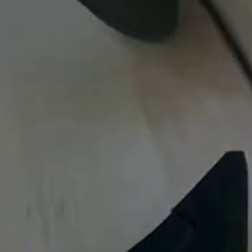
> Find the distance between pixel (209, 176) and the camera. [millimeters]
about 89 mm
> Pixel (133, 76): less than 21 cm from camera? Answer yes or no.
yes
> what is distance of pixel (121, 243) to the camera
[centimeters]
about 14.5 cm
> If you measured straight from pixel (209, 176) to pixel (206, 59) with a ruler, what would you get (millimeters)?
about 64 mm
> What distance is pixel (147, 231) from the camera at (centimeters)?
about 14.3 cm
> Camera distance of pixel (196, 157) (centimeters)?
about 14.1 cm
